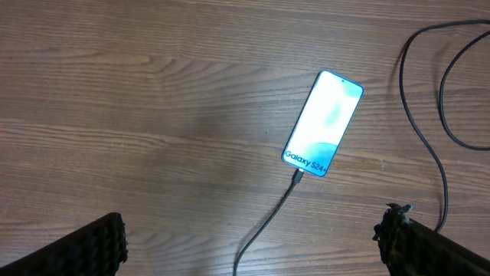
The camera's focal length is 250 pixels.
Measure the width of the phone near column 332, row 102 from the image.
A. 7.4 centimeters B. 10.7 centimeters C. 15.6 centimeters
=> A
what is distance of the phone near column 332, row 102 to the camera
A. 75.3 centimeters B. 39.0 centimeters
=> B
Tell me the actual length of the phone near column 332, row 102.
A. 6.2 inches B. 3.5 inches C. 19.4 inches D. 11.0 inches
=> A
